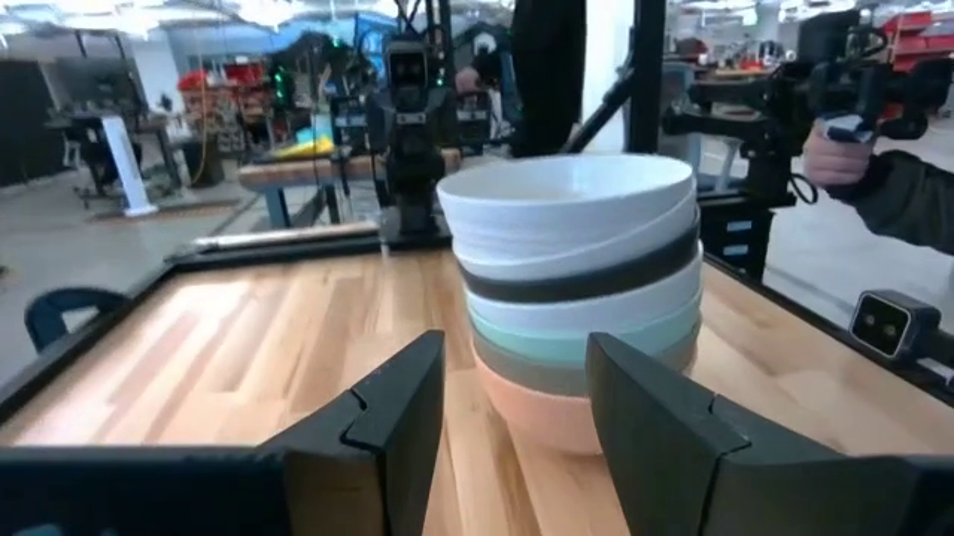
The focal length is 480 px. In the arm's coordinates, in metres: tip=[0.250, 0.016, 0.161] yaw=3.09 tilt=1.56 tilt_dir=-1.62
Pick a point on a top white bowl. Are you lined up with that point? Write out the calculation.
Top white bowl: pixel (541, 183)
Going straight down, the gripper lands: below the image
Error right in the image ≈ 0.034 m
Error up in the image ≈ 0.259 m
Image right, in the arm's axes = (cos(yaw), sin(yaw)) = (cos(3.09), sin(3.09)) = (-0.999, 0.052)
Image up, in the arm's axes = (-sin(yaw), cos(yaw)) = (-0.052, -0.999)
Move = error right × image right + error up × image up = 0.034 × (-0.999, 0.052) + 0.259 × (-0.052, -0.999) = (-0.047, -0.257) m
Target = tip + move = (0.250, 0.016) + (-0.047, -0.257) = (0.203, -0.241) m
Distance to move = √((-0.047)² + (-0.257)²) = 0.261 m
Lined up (within 0.02 m)? 0.261 ≥ 0.02, so no
